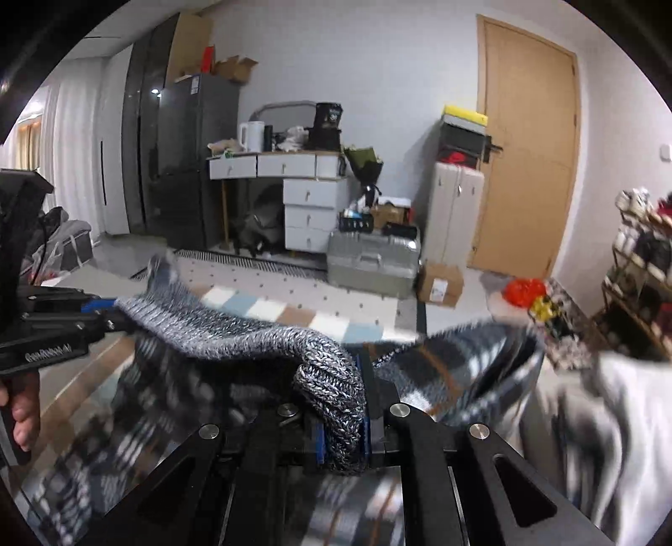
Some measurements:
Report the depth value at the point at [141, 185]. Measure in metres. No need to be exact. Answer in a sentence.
The camera is separated from the point at [141, 185] by 1.7 m.

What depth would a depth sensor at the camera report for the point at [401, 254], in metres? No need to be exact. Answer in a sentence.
Seen from the camera, the point at [401, 254] lies at a depth of 1.2 m.

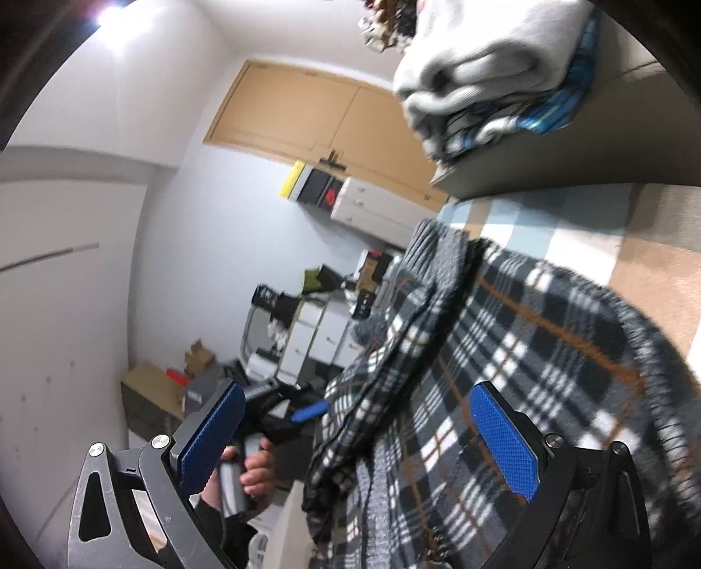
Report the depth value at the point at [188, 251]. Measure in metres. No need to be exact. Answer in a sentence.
The camera is separated from the point at [188, 251] by 2.1 m.

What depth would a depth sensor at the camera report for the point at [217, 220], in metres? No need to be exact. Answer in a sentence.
Seen from the camera, the point at [217, 220] lies at a depth of 2.0 m.

